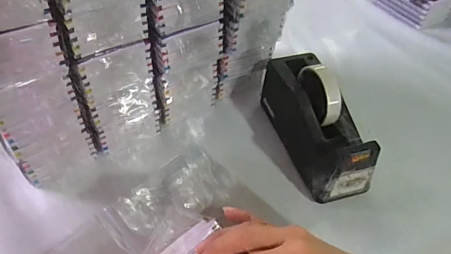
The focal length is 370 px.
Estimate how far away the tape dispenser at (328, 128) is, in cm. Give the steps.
Opposite edges: (278, 58), (356, 195)
Real span ≈ 21.8 cm
Span in the image = √((356 - 278)² + (195 - 58)²) = 158 px
Distance from the camera = focal length × real span / span in the image = 370 × 21.8 / 158 = 51.1 cm
